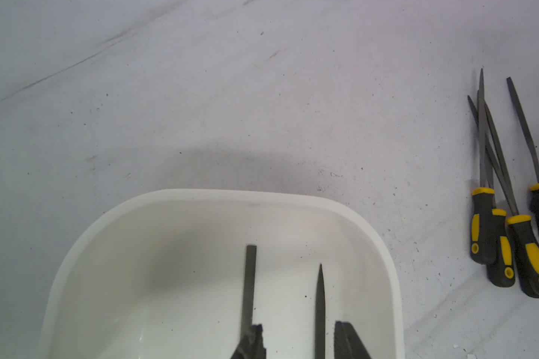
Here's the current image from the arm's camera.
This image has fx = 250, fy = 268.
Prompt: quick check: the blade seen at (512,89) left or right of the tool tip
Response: right

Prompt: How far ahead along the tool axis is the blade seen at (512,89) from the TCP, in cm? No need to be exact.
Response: 21

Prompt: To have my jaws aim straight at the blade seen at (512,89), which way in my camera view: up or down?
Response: up

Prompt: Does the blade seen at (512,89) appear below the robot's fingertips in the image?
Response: no

